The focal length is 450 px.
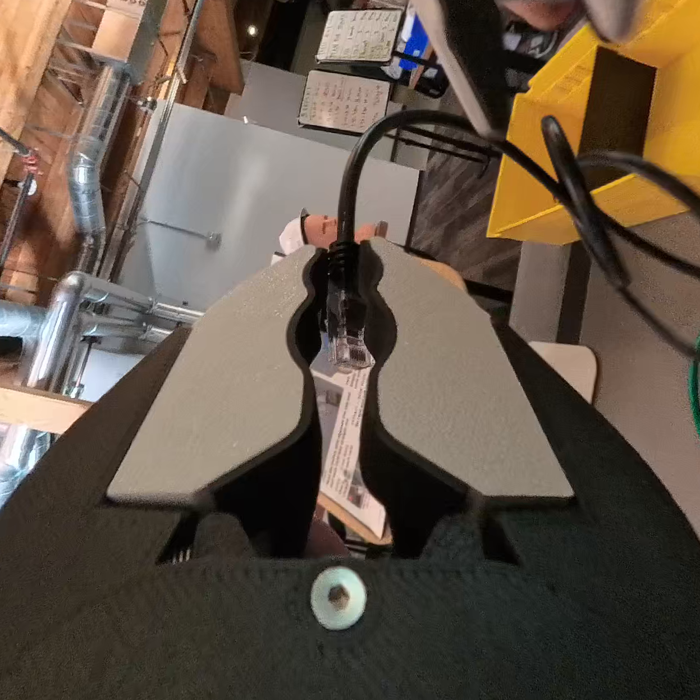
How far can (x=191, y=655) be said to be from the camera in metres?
0.050

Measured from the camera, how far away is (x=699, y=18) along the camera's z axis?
39.4 cm

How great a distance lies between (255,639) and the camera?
0.166ft

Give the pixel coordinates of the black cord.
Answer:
(579, 189)

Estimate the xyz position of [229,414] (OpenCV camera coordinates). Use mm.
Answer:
(-20, 10, 76)

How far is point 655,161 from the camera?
0.457 meters

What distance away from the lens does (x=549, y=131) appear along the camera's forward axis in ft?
0.506

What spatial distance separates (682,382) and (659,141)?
257 millimetres

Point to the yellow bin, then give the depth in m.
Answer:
(656, 119), 0.464 m

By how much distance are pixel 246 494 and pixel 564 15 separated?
157 mm

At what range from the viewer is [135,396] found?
7.9 centimetres

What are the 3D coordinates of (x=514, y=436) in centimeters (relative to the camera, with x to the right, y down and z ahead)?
(2.6, 1.2, 7.4)

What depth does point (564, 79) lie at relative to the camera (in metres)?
0.532

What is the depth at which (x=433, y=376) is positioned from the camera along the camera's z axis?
0.274 ft
